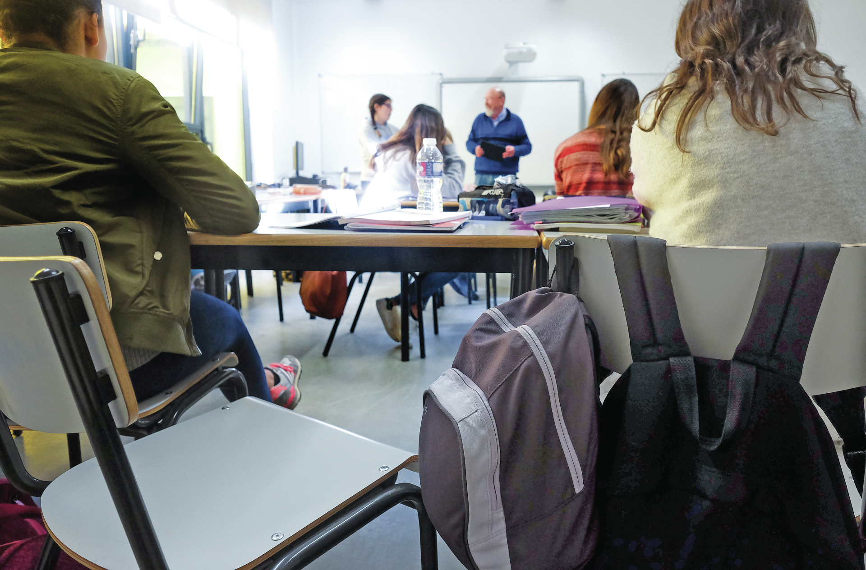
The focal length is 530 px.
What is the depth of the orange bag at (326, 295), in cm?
265.0
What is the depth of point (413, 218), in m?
1.250
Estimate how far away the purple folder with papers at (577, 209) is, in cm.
115.5
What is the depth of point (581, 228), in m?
1.126
